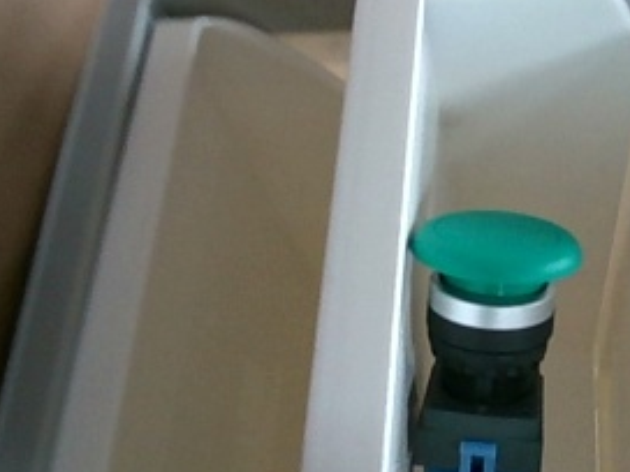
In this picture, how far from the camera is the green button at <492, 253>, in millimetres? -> Around 190mm.
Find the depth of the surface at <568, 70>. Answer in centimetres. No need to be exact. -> It's roughly 23cm from the lens.
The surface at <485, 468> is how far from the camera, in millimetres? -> Its depth is about 202mm.
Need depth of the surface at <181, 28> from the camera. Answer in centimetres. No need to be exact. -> That's 23cm.
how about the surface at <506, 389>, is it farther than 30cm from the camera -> Nope
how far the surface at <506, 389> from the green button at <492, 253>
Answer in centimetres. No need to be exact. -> Around 3cm.
